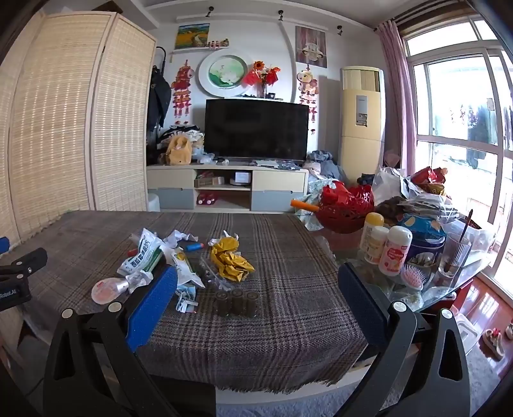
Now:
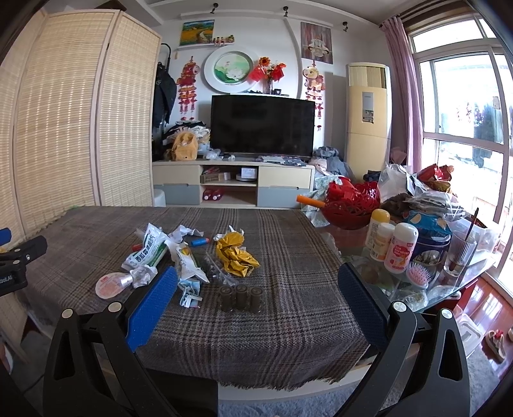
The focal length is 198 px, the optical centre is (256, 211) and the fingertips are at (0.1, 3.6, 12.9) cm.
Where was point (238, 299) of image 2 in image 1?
[234, 304]
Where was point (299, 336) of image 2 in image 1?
[295, 340]
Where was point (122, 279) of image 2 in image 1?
[118, 284]
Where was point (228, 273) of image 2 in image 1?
[224, 278]
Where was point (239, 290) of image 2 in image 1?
[235, 294]
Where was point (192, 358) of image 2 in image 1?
[189, 363]
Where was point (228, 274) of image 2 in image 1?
[223, 279]
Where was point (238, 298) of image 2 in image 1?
[233, 302]
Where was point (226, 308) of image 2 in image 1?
[222, 312]
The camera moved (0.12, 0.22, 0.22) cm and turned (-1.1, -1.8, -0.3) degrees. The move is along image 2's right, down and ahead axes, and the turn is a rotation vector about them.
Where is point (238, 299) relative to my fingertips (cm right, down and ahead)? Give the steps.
Same point in image 1: (234, 304)
Lens distortion: small
Corrected for the turn = (234, 304) rotated by (1.1, 1.8, 0.3) degrees = (240, 299)
Parallax in x = 240 - 238 = 2 px, too small to triangulate
Estimated depth ≈ 25.6 cm
Right of the camera ≈ -2.4 cm
Down from the camera ≈ 12.3 cm
Offset = (right, down, depth) - fingertips = (-2.4, 12.3, 25.6) - (0.1, 3.6, 12.9) = (-2.5, 8.7, 12.7) cm
Between the fingers? no
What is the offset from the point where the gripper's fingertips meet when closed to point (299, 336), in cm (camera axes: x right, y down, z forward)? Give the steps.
Same point in image 1: (295, 340)
Lens distortion: too large to triangulate
Estimated depth ≈ 21.7 cm
Right of the camera ≈ 5.7 cm
Down from the camera ≈ 16.4 cm
Offset = (right, down, depth) - fingertips = (5.7, 16.4, 21.7) - (0.1, 3.6, 12.9) = (5.6, 12.8, 8.8) cm
Between the fingers? no
